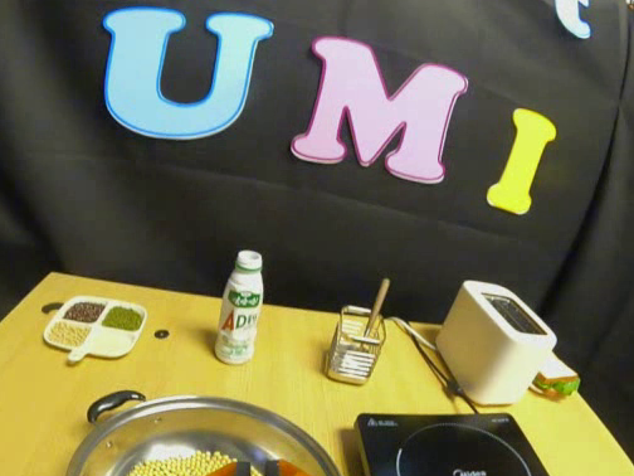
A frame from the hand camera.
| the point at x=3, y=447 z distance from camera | 12 in |
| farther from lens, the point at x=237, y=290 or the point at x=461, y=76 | The point at x=461, y=76 |
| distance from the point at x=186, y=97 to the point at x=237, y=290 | 18 in |
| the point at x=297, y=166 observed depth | 33 in |
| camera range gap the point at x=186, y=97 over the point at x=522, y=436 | 10 in |
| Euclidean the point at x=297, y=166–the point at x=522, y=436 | 28 in |
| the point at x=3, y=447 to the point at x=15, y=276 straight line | 22 in |
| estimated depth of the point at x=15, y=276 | 29 in |
